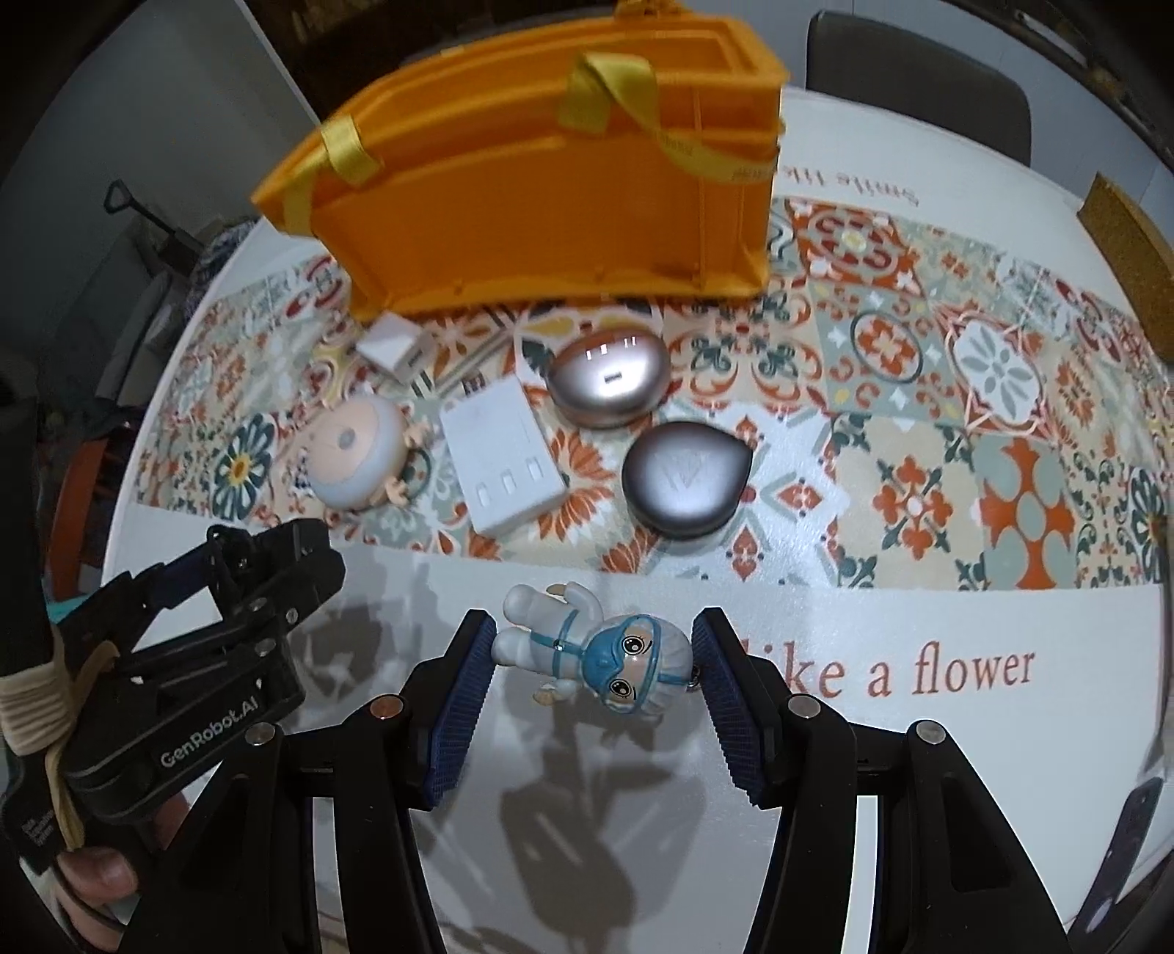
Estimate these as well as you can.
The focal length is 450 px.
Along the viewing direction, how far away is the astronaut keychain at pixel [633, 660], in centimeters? Roughly 9 cm.
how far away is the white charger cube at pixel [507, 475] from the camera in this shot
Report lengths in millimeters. Roughly 216 mm.
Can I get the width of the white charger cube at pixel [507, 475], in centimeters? Roughly 5 cm.
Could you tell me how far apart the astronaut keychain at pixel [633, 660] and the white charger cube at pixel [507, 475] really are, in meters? Roughly 0.14 m.
